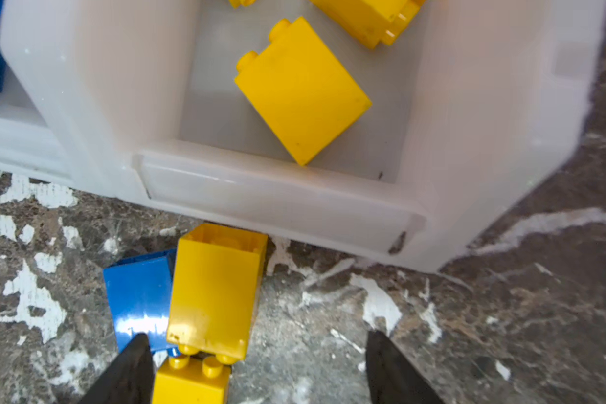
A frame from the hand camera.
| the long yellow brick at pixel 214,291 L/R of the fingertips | Left |
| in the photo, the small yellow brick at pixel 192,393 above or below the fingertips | Below |
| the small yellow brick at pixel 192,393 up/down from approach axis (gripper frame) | Down: 2.4 inches |
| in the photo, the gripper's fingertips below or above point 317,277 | Below |
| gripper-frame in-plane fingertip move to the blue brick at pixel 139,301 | Left: 2.0 inches / down: 1.1 inches |
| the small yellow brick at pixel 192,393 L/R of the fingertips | Left |
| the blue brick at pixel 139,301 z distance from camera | 5.7 inches |
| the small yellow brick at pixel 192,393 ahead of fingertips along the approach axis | 1.0 inches |
